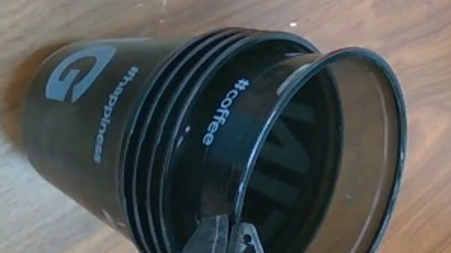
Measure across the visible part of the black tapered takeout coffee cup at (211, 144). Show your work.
Actual size ~ 15.1 cm
Endpoints: (28, 91), (396, 198)
Size in pixels = sqrt((396 - 28)**2 + (198 - 91)**2) = 383 px
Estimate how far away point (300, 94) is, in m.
0.208
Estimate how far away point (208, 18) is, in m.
0.299
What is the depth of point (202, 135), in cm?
16.2
